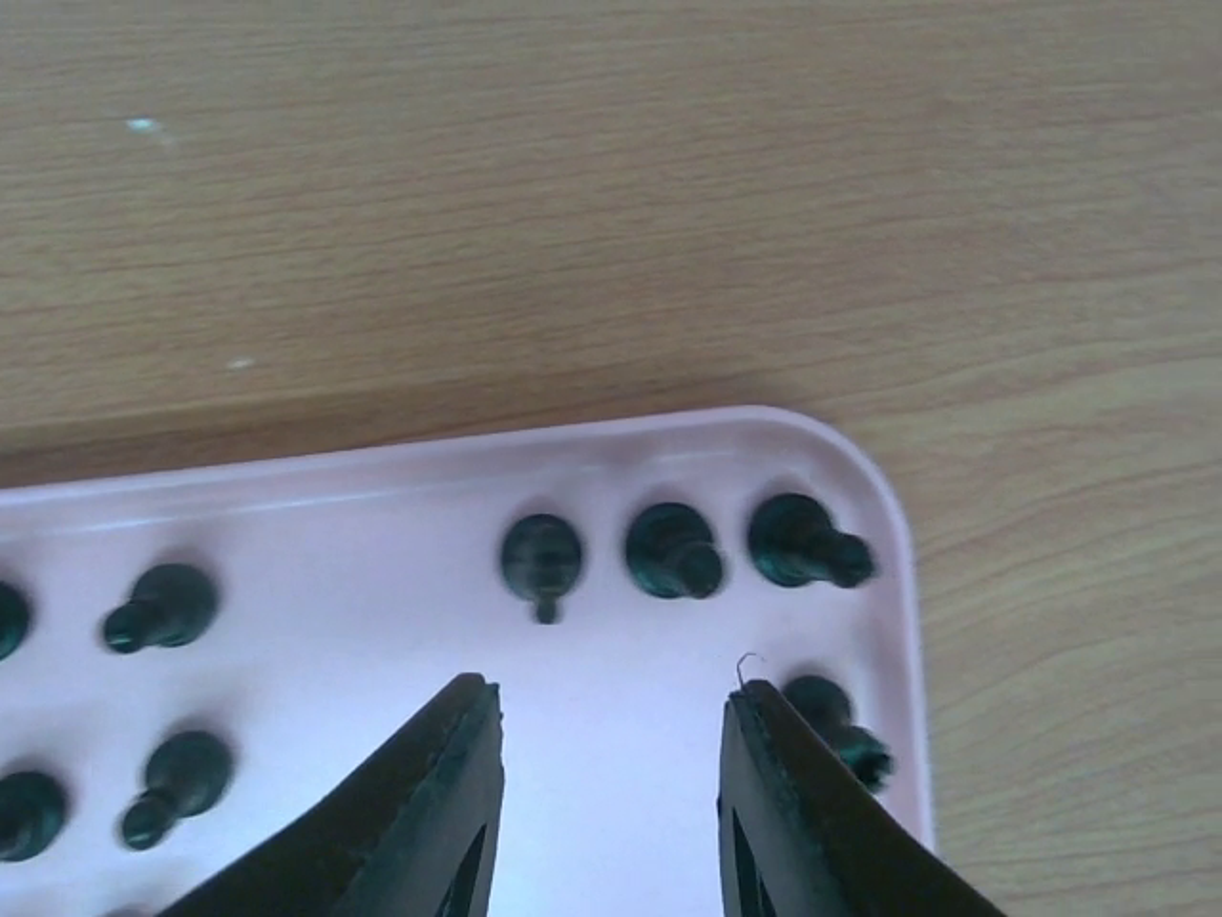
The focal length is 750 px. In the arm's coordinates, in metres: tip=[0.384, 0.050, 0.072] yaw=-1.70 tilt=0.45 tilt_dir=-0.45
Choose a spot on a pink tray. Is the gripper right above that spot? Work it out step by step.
Pink tray: pixel (350, 558)
Spot straight below the gripper: (579, 615)
Error right in the image ≈ -0.045 m
Error up in the image ≈ 0.013 m
Image right, in the arm's axes = (cos(yaw), sin(yaw)) = (cos(-1.70), sin(-1.70)) = (-0.129, -0.992)
Image up, in the arm's axes = (-sin(yaw), cos(yaw)) = (0.992, -0.129)
Move = error right × image right + error up × image up = -0.045 × (-0.129, -0.992) + 0.013 × (0.992, -0.129) = (0.019, 0.043) m
New position = tip + move = (0.384, 0.050) + (0.019, 0.043) = (0.403, 0.093) m
Distance to move = √(0.019² + 0.043²) = 0.047 m
Lined up (within 0.02 m)? 0.047 ≥ 0.02, so no
